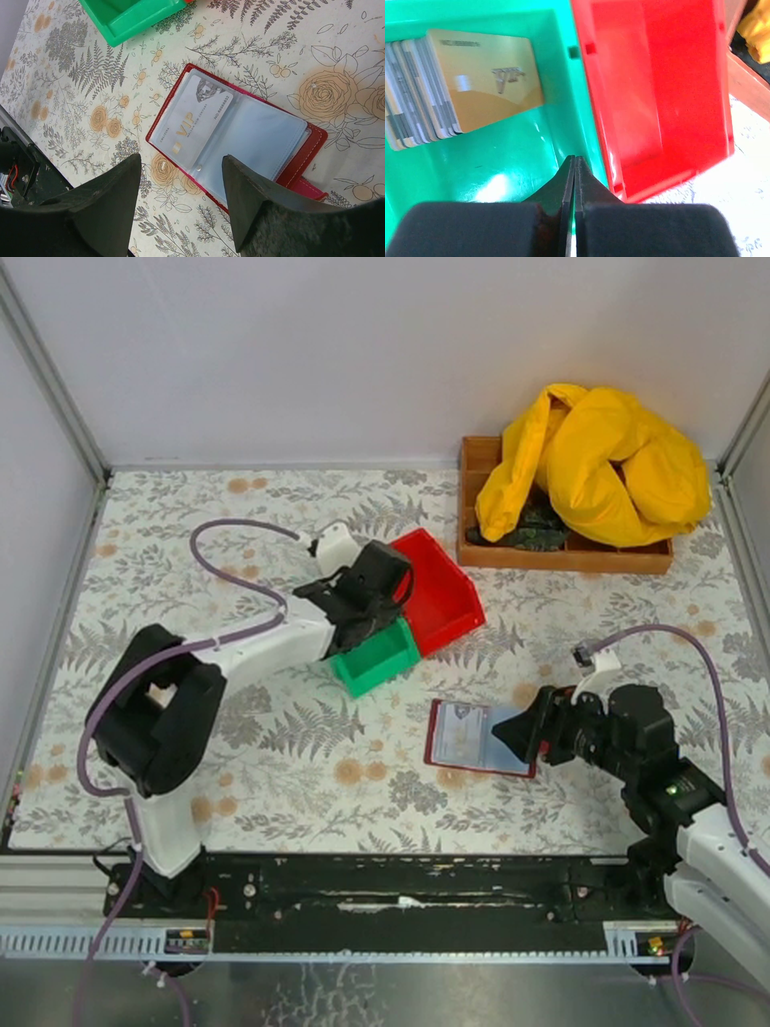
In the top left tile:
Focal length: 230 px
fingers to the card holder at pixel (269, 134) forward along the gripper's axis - 0.04 m.
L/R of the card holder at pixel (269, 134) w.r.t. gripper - Right.
